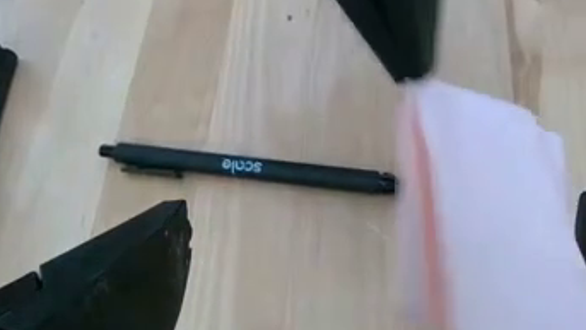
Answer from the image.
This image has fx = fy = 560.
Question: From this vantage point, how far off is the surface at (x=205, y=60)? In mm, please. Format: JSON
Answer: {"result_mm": 282}

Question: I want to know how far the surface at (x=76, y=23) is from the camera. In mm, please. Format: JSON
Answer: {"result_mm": 314}

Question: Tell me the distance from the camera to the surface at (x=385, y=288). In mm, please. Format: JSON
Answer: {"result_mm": 218}

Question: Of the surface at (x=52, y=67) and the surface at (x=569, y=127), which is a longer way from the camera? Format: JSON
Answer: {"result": "surface at (x=52, y=67)"}

